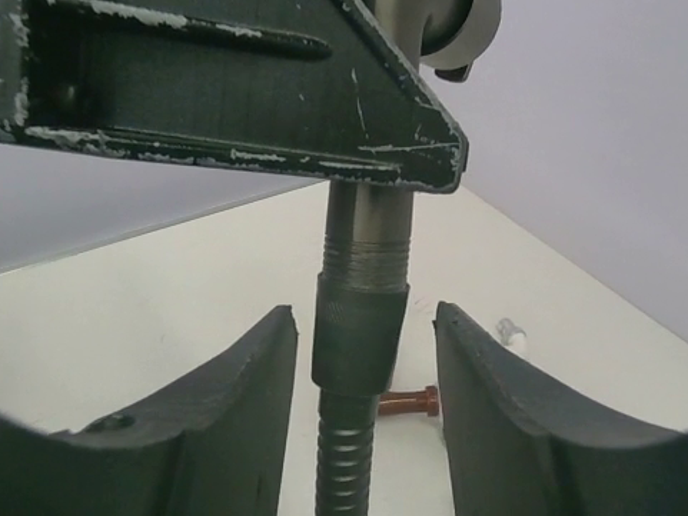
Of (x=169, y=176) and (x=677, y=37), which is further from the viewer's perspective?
(x=169, y=176)

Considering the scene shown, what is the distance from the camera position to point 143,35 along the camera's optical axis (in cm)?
9.8

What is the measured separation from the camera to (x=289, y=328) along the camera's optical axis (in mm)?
139

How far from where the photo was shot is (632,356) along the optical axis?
0.579 metres

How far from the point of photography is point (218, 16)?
0.325 ft

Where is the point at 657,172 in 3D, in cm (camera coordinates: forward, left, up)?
(57.4, -33.3, 9.1)

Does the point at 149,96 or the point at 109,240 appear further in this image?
the point at 109,240

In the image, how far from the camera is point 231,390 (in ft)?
0.299

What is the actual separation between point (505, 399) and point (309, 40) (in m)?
0.070

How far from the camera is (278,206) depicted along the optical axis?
2.458 ft

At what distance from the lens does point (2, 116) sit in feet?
0.287

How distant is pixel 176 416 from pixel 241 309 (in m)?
0.523

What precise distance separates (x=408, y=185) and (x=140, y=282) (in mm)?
561

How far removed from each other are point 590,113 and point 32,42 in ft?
2.091

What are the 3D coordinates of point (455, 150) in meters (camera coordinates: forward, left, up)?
(0.108, -0.022, 0.021)

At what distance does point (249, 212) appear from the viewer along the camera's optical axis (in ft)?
2.405

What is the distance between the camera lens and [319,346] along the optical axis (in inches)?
4.97

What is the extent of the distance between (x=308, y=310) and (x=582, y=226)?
352mm

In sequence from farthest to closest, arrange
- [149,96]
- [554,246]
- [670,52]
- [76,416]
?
[554,246]
[670,52]
[76,416]
[149,96]

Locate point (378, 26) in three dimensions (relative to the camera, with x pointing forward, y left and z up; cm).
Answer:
(10.1, -0.6, 4.2)

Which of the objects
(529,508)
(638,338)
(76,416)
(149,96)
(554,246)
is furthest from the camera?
(554,246)

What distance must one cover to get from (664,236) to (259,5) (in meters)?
0.612

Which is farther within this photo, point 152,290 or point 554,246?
point 554,246
